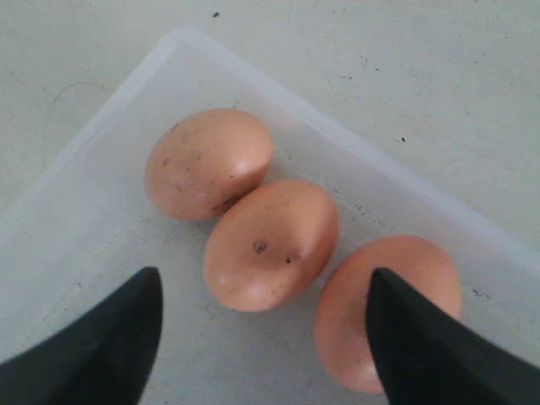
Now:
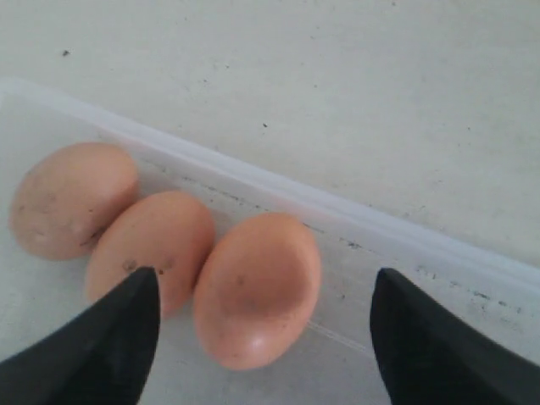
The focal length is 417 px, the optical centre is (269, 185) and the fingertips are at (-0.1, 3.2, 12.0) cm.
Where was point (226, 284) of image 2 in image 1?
[358, 297]
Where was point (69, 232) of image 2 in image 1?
[205, 194]
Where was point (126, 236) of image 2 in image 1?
[259, 213]
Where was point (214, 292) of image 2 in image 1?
[345, 302]
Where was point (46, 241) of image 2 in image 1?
[182, 199]
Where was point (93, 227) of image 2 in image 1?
[228, 194]
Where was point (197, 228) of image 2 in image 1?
[329, 225]
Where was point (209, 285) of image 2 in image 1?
[341, 293]
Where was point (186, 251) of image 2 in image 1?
[315, 245]
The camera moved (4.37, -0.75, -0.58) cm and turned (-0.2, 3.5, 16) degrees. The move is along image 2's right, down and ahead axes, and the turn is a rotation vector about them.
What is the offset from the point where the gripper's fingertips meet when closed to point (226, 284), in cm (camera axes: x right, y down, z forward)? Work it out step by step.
Match in image 1: (358, 297)
Lens distortion: small
With the camera's turn undone = (358, 297) rotated by (0.2, -3.5, -16) degrees = (359, 269)
Shift in x = 359 - 226 = 133 px
Pixels from centre = 359 - 269 = 90 px
Depth = (focal length * move right - pixels from centre * move ahead) / shift = (417 * 4.37 - 90 * (-0.58)) / 133 = (1822.29 - (-52.2)) / 133 = 1874.49 / 133 = 14.1 cm
Right of the camera = (x - centre x) * depth / focal length = (226 - 269) * 14.1 / 417 = -1.5 cm
Down from the camera = (y - centre y) * depth / focal length = (284 - 185) * 14.1 / 417 = 3.3 cm
From the fingertips = (right, down, depth) - fingertips = (-1.5, 3.3, 14.1) - (-0.1, 3.2, 12.0) = (-1.4, 0.1, 2.1) cm
If I closed now, would that point be between the fingertips? no
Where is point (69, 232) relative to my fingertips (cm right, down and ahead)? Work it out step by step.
Match in image 1: (205, 194)
Lens distortion: small
With the camera's turn undone = (205, 194) rotated by (0.2, -3.5, -16) degrees = (184, 214)
Shift in x = 184 - 69 = 115 px
Pixels from centre = 184 - 269 = -85 px
Depth = (focal length * move right - pixels from centre * move ahead) / shift = (417 * 4.37 - (-85) * (-0.58)) / 115 = (1822.29 - 49.3) / 115 = 1772.99 / 115 = 15.4 cm
Right of the camera = (x - centre x) * depth / focal length = (69 - 269) * 15.4 / 417 = -7.4 cm
Down from the camera = (y - centre y) * depth / focal length = (232 - 185) * 15.4 / 417 = 1.7 cm
From the fingertips = (right, down, depth) - fingertips = (-7.4, 1.7, 15.4) - (-0.1, 3.2, 12.0) = (-7.3, -1.5, 3.4) cm
If I closed now, would that point be between the fingertips? no
